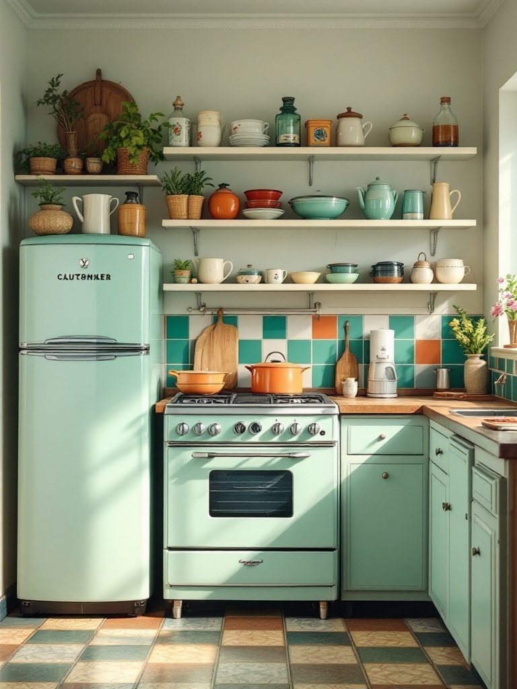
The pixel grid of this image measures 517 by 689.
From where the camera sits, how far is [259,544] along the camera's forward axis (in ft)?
10.7

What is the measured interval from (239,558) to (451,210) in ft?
6.65

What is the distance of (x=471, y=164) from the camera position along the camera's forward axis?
3840 mm

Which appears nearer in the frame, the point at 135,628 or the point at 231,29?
the point at 135,628

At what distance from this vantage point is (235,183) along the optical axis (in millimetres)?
3850

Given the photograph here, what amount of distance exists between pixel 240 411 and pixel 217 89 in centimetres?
176

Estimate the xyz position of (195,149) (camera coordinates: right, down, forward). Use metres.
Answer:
(-0.31, -0.97, 3.62)

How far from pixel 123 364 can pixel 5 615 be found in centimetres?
128

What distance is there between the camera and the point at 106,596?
3.27 m

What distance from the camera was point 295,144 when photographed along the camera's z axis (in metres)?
3.65

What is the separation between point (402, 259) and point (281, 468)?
53.0 inches

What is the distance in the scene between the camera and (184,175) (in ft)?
12.4

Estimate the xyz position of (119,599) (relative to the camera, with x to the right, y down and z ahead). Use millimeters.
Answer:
(-626, 1151, 3268)

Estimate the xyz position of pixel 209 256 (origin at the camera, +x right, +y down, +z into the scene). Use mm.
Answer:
(-263, -467, 3855)

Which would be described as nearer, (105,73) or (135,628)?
(135,628)

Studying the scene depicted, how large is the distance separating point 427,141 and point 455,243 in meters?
0.55

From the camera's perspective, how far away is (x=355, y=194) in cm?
385

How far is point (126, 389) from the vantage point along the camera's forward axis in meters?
3.26

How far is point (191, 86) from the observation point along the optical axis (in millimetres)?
3840

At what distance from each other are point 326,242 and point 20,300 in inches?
62.2
